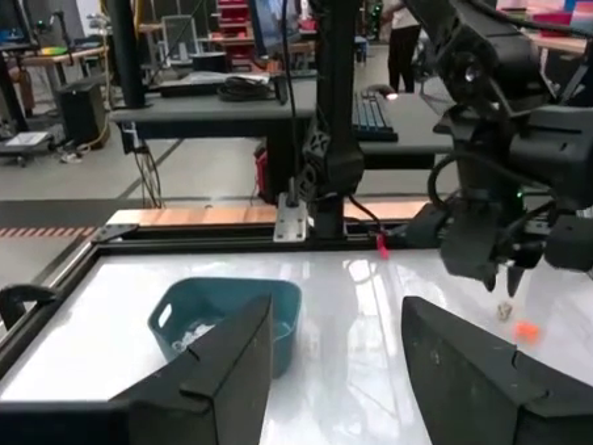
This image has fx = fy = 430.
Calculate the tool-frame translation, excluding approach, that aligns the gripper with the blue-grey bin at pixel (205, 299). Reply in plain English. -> Shift 12.3 cm left and 18.1 cm down.
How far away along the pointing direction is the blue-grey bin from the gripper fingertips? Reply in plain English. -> The blue-grey bin: 35.0 cm.
